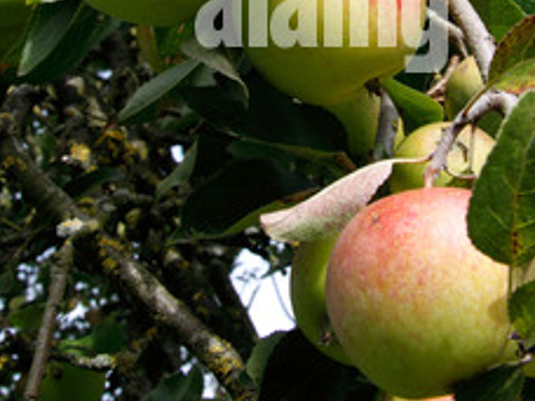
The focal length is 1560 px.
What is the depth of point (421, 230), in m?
0.51
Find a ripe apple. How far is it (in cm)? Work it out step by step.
Location: (416, 294)
Endpoints: (393, 195), (439, 392)
Apparent size = sqrt((439 - 393)^2 + (392 - 195)^2) = 202 px
Actual size ≈ 6.5 cm
Depth = focal length * actual size / apparent size = 1560 * 6.5 / 202 = 50.2 cm
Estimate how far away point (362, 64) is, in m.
0.57
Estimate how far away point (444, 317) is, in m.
0.50
